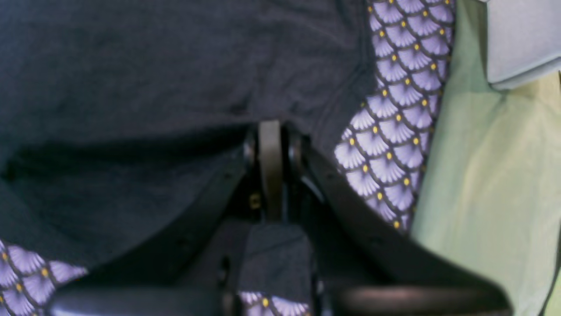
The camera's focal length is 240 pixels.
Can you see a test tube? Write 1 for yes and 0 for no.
0
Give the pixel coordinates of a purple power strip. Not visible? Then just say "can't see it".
can't see it
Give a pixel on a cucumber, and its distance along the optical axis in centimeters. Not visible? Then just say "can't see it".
can't see it
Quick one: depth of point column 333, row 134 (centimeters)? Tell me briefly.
It's roughly 22.3 cm from the lens.
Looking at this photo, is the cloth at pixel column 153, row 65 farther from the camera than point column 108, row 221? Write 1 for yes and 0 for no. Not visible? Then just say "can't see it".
1.
